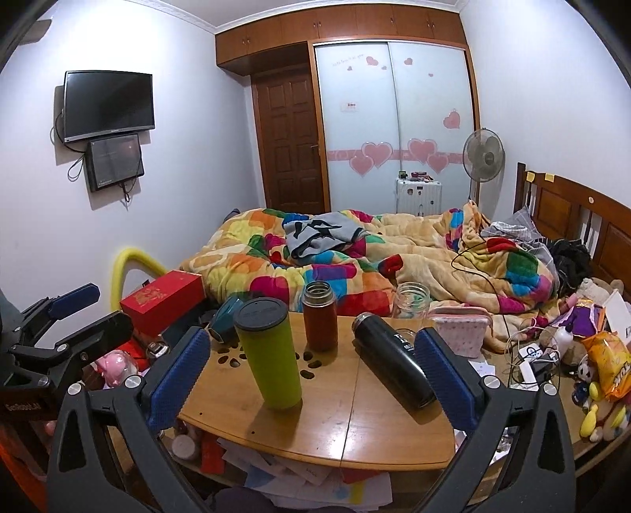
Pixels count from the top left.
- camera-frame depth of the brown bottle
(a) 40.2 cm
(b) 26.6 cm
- a
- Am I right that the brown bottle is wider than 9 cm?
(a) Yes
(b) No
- b
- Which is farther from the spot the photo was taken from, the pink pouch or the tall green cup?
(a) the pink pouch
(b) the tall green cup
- a
